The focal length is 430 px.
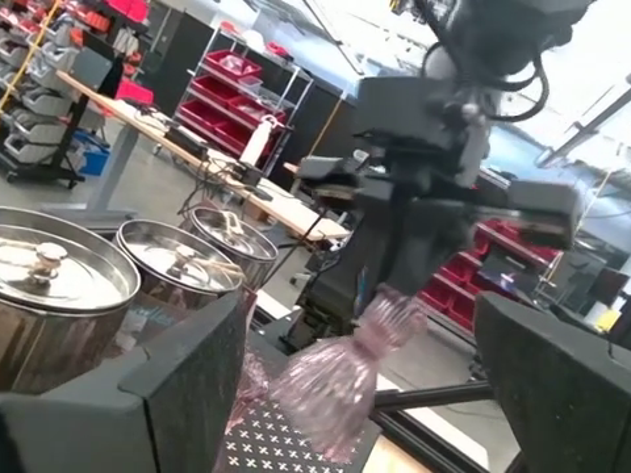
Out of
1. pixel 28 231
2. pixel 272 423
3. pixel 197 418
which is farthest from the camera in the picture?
pixel 272 423

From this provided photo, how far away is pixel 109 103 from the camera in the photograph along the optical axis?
2.172 m

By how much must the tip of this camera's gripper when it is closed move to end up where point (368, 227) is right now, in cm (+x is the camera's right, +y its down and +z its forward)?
(2.5, -2.6, 19.2)

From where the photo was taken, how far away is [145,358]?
0.070 meters

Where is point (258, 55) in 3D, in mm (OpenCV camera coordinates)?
(-602, -1910, 4522)

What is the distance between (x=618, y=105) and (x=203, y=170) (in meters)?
2.611

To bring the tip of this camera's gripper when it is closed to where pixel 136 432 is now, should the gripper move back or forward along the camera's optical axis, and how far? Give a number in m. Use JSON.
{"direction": "back", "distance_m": 0.053}

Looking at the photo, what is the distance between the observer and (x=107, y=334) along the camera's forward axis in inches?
7.21

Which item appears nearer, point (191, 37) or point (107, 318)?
point (107, 318)

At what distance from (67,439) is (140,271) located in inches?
7.36

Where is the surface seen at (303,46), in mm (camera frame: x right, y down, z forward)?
(-133, -2060, 4630)

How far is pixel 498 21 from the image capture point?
0.232 meters

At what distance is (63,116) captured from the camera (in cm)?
251.3

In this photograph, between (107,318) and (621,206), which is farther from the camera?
(621,206)

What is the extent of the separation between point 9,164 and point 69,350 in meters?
2.802

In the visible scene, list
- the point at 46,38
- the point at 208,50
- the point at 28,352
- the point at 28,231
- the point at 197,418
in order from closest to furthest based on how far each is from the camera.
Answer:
the point at 197,418 → the point at 28,352 → the point at 28,231 → the point at 46,38 → the point at 208,50

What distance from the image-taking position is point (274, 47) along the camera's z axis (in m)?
4.582

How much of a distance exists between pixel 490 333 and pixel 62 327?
0.150m

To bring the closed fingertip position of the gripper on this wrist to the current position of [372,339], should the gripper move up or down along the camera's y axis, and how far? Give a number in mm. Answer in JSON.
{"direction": "down", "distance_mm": 44}

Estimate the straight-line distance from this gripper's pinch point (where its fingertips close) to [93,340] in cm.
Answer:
12.7

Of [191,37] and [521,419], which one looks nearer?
[521,419]

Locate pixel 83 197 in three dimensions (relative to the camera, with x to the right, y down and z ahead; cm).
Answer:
(-149.1, -24.9, 276.4)

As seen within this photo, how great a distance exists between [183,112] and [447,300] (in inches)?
126.30

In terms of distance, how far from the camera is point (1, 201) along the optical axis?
220.8 centimetres

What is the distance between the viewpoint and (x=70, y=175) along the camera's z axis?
275.1cm

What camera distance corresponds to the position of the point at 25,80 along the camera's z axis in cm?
242.4

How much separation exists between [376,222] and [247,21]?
5.093 meters
